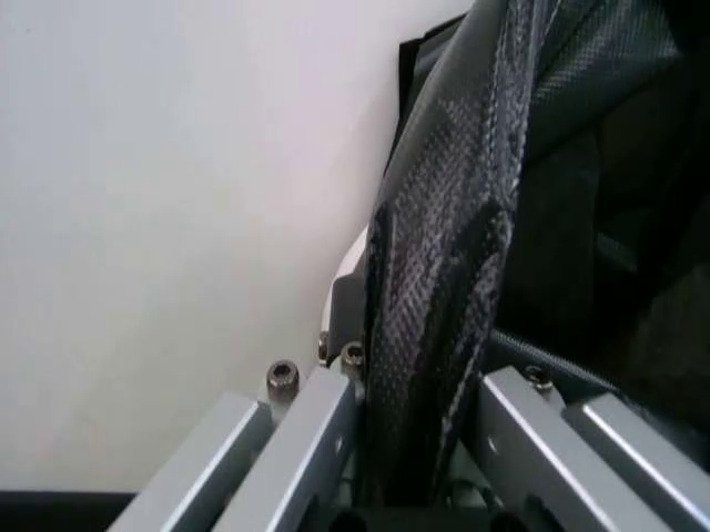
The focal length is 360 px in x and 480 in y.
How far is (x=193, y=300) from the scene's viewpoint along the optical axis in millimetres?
352

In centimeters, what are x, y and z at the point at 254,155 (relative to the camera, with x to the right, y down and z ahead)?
(-8.7, -7.6, 31.9)

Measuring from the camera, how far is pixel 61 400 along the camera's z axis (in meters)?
0.360

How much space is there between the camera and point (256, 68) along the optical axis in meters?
0.297

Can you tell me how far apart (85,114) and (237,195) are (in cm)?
12.5

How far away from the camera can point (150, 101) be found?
29.0 centimetres

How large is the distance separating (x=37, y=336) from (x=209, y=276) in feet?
0.534

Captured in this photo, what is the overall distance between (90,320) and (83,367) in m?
0.042

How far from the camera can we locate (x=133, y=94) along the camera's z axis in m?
0.286

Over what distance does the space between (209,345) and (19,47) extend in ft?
0.766

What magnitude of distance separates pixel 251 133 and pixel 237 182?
1.39 inches

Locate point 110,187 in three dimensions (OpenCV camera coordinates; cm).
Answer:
(-20.7, -5.3, 30.5)

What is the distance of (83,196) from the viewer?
0.303 metres

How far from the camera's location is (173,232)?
0.327 meters

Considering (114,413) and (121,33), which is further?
(114,413)

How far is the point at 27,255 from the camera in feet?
1.013

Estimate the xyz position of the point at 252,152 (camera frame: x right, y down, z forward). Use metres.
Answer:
(-0.089, -0.078, 0.318)

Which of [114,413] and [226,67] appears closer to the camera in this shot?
[226,67]

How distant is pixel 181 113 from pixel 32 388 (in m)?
0.258

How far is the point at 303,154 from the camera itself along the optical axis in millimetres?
327
